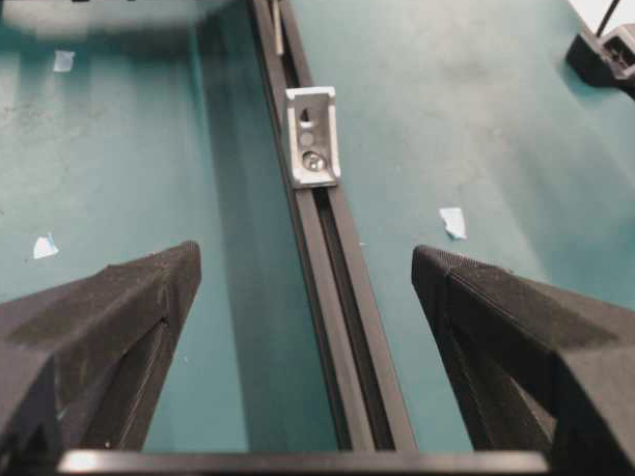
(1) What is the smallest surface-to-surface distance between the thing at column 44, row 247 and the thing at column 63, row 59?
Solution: approx. 10.9 cm
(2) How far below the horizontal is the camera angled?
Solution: approx. 51°
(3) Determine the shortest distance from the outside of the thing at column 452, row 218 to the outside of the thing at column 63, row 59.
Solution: approx. 20.1 cm
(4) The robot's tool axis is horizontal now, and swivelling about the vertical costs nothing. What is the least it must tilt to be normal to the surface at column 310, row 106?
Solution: approx. 3°
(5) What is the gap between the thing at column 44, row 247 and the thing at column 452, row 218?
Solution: approx. 16.7 cm
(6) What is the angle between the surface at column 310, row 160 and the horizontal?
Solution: approx. 7°
